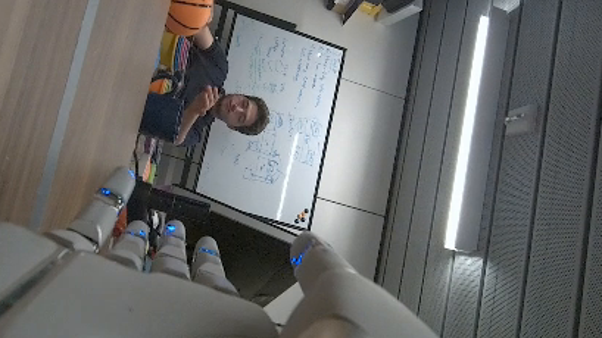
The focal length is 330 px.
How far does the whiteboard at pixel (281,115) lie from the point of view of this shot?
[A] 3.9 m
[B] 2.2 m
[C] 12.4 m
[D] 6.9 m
B

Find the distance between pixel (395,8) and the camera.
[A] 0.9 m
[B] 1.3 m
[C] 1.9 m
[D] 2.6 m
D

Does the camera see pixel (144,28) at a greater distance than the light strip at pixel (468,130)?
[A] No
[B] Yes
A

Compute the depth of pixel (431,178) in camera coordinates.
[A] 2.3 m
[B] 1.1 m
A

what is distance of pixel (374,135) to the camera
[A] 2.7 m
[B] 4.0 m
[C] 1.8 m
A

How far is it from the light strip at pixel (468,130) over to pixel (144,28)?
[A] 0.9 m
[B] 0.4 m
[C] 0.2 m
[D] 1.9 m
D

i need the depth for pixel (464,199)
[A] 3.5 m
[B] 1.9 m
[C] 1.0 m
B

